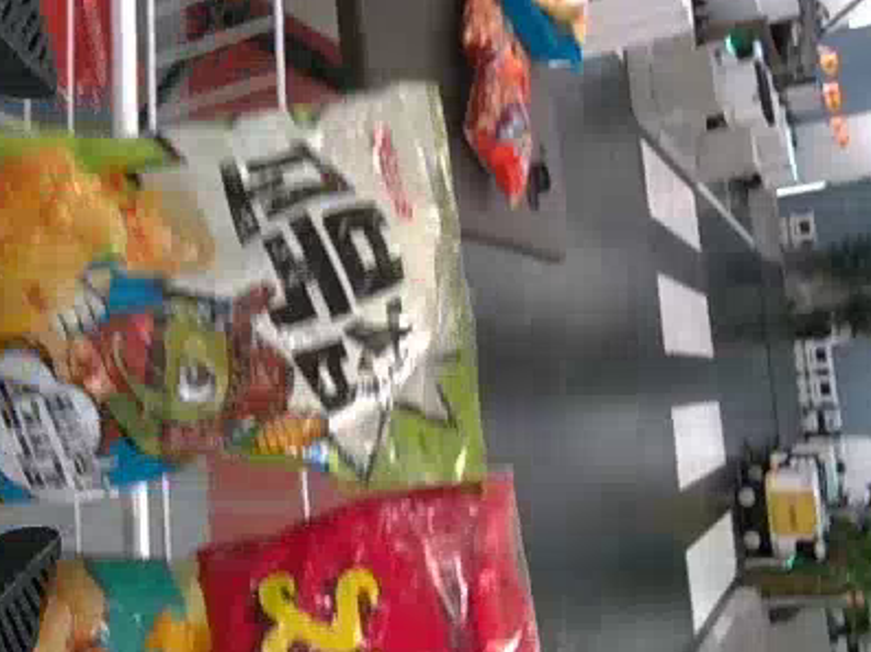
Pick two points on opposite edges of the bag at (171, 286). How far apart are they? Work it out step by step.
Actual size ≈ 12.9 cm
Edge pixels: (166, 131), (178, 465)
Size in the image = √((178 - 166)² + (465 - 131)²) = 334 px
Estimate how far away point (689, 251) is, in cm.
682.9
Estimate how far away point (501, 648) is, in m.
0.309
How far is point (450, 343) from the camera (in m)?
0.334
